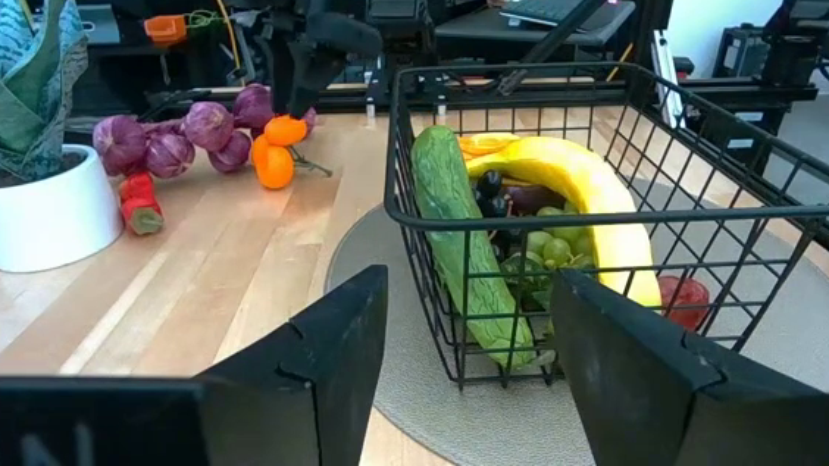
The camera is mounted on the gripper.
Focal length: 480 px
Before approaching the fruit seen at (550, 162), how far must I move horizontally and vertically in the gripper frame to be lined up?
Aligning the claw with the fruit seen at (550, 162) in the end effector's frame takes 7.6 centimetres right and 3.2 centimetres down.
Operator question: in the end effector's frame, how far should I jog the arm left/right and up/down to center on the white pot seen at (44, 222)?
Move the gripper 31.3 centimetres left and 8.3 centimetres down.
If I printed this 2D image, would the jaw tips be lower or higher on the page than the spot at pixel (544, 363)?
The jaw tips are higher in the 2D image.
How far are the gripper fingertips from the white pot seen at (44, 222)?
The gap is 40.6 centimetres.
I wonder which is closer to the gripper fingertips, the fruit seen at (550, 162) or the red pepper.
The closer one is the fruit.
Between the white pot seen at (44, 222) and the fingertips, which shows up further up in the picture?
The white pot seen at (44, 222) is further up in the picture.
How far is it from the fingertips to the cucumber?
Looks like 19.8 centimetres.
